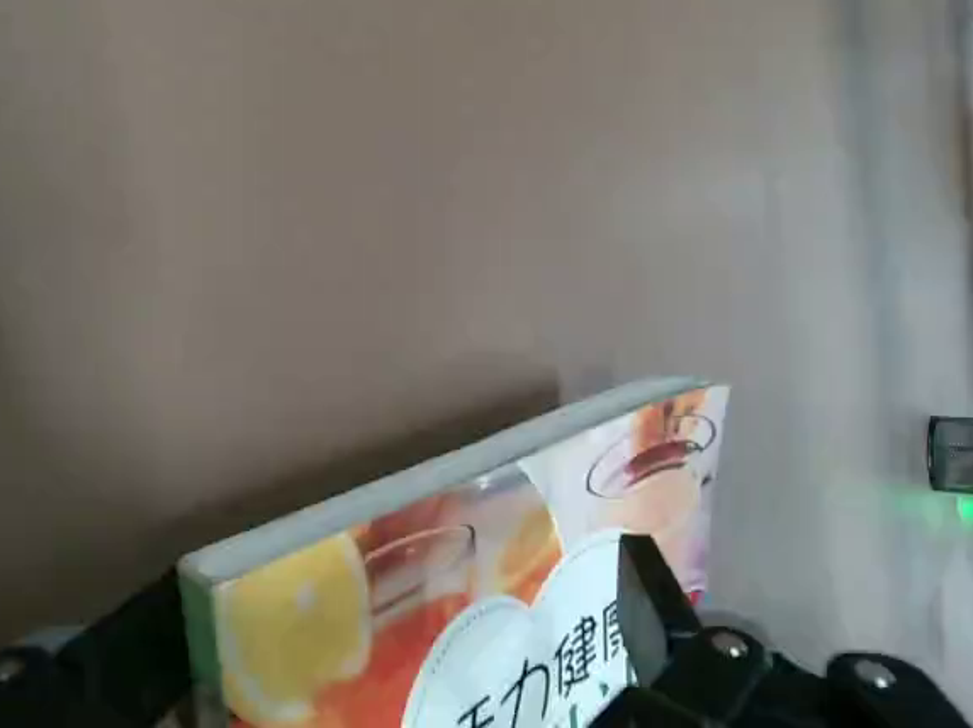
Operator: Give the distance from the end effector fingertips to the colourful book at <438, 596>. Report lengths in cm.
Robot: Roughly 1.7 centimeters.
